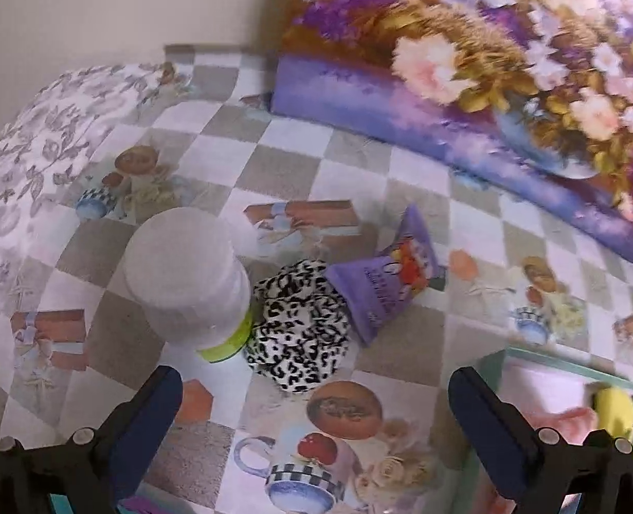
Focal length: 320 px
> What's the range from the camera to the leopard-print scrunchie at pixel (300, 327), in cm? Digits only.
18.6
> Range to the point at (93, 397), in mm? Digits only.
168
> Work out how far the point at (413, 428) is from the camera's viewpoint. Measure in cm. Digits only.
18.9
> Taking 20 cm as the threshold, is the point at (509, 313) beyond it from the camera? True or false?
True
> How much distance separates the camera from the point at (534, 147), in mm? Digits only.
276
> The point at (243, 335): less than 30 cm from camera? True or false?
True
